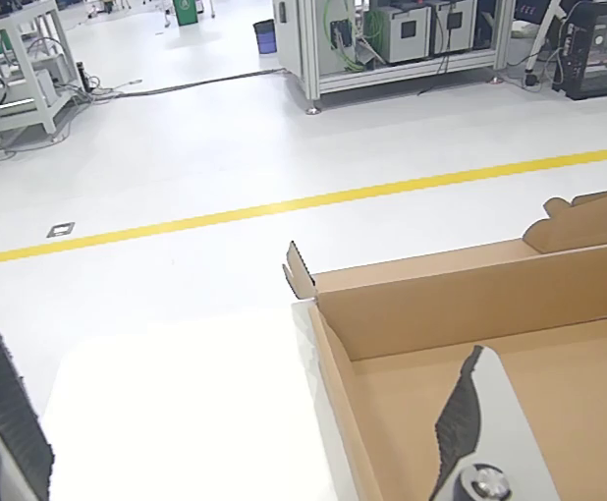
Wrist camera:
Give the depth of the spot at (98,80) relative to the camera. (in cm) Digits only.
432.6
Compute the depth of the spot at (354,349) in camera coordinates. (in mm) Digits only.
407
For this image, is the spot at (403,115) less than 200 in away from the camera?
Yes
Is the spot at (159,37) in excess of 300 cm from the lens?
Yes
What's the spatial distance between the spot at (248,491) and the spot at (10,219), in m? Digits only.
2.602
